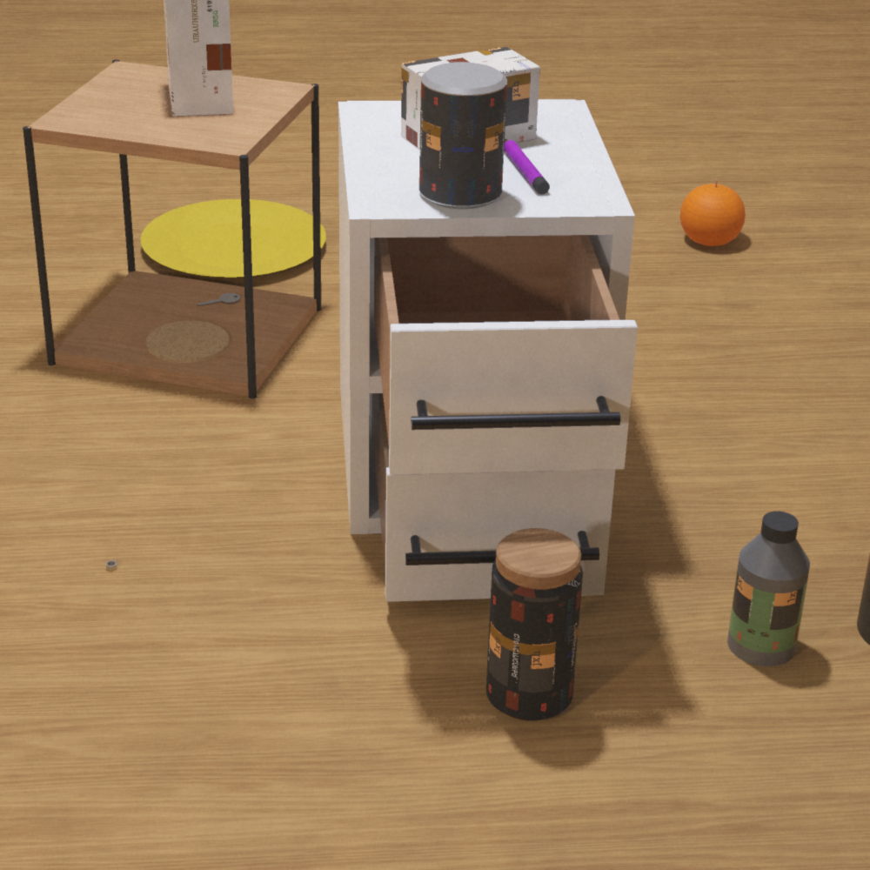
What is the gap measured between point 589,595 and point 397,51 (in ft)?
5.01

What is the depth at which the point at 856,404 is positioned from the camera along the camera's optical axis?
1890 mm

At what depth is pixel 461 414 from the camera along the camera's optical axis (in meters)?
1.40

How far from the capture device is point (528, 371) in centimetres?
138.3

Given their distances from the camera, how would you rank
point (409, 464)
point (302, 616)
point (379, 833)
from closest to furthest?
point (379, 833) → point (409, 464) → point (302, 616)

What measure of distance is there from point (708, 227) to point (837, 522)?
1.992 feet

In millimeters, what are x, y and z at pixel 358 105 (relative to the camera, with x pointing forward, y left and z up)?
(1718, 77, 328)

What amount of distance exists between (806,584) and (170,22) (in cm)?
85.5

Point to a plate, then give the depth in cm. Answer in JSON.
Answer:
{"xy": [219, 237], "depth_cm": 220.9}

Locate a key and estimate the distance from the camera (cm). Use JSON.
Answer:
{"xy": [224, 299], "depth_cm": 203.0}

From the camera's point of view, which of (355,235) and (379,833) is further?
(355,235)

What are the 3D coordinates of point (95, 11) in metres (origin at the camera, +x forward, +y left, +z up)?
(2.992, 0.588, 0.733)

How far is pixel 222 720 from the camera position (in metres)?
1.42

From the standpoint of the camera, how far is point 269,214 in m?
2.26

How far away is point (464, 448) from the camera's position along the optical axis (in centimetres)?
141.7

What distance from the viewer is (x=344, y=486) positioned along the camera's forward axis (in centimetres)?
172.6

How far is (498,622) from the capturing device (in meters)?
1.39

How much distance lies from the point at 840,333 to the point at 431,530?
747 millimetres

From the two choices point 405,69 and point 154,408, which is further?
point 154,408
